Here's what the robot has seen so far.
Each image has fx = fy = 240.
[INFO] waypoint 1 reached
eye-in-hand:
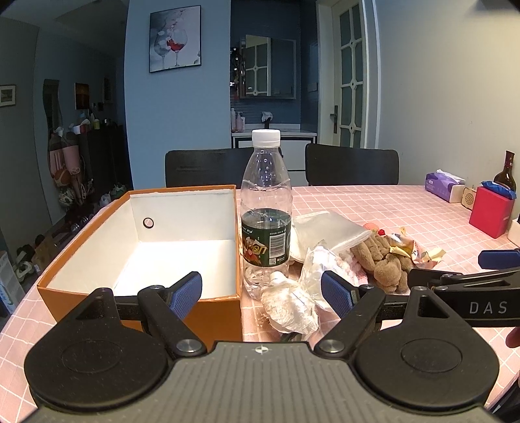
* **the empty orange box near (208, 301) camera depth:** 17.1 cm
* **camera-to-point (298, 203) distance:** 66.4 cm
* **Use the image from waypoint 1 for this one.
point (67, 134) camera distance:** 204.8 cm
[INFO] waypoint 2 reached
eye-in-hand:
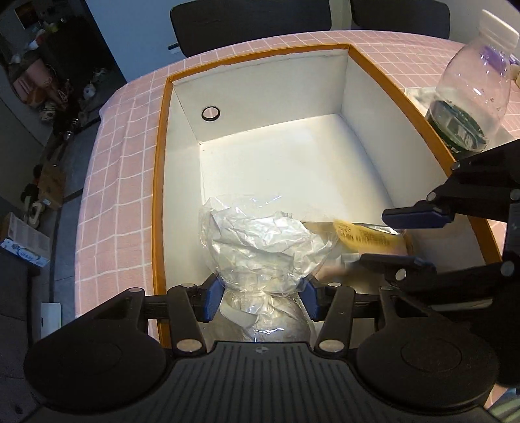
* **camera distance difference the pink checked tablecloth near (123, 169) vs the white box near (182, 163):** 9.8 cm
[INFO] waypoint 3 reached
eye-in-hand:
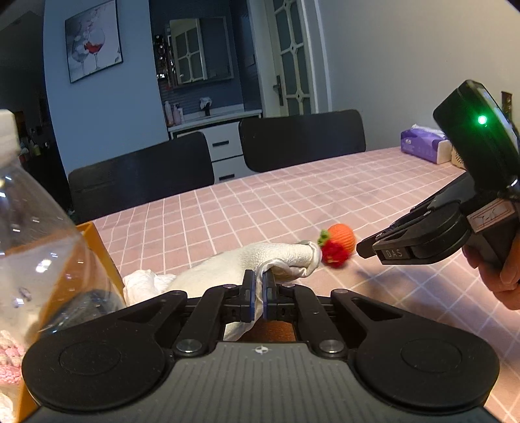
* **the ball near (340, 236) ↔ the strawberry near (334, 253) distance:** 2.1 cm
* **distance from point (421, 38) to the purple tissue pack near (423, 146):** 37.3 cm
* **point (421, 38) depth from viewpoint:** 48.2 cm
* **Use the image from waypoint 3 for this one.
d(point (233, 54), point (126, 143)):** 133.0 cm
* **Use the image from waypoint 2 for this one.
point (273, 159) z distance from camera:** 29.3 cm
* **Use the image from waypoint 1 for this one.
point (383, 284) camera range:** 31.3 cm
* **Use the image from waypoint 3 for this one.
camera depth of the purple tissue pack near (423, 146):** 57.8 cm
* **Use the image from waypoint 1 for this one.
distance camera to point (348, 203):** 67.8 cm
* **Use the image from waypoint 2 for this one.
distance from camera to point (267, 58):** 22.8 cm
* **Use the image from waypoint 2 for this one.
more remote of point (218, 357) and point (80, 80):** Point (80, 80)
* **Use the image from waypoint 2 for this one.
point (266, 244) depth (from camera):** 12.5 cm
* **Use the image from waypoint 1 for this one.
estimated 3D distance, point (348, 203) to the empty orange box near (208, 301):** 59.4 cm
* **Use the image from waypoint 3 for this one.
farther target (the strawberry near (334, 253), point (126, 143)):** Point (126, 143)
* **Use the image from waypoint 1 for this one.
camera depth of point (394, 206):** 65.7 cm
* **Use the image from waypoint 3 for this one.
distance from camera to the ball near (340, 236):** 27.7 cm
